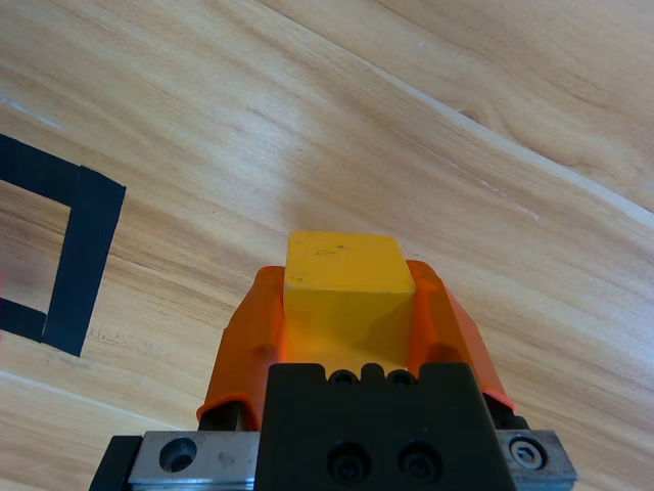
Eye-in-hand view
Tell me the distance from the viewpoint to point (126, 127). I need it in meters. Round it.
0.16 meters
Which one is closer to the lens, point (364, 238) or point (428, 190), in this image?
point (364, 238)
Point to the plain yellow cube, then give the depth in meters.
(346, 292), 0.12 meters
